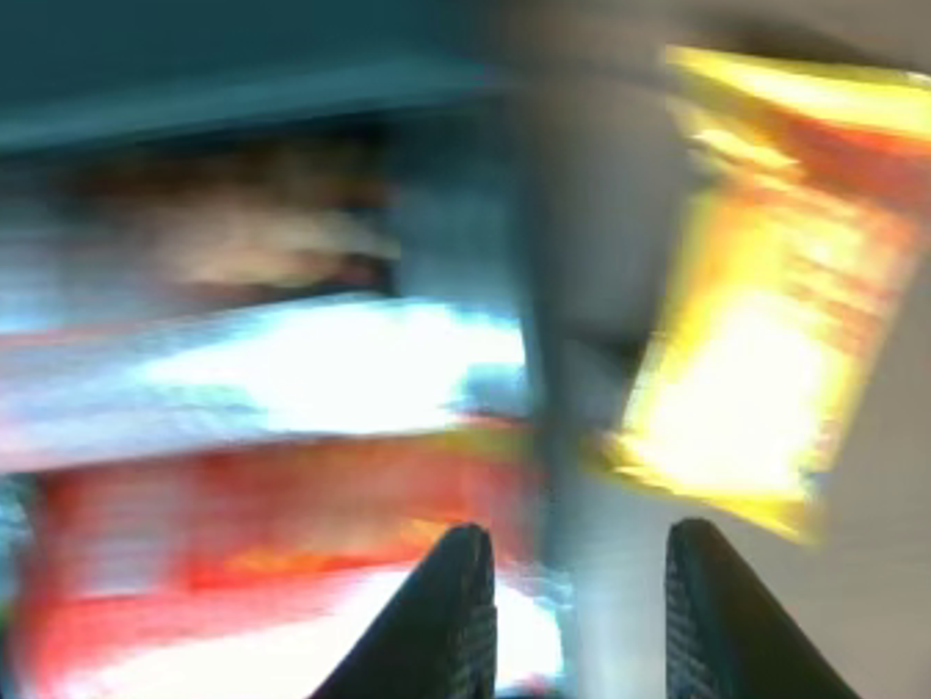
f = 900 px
### Operator question: is the yellow packet at (843, 147) on the right of the gripper? (yes/no)
yes

### I'd like to know the vertical offset, gripper frame, from my fingers' line to the yellow packet at (843, 147). Report lengths in m.
0.009 m up

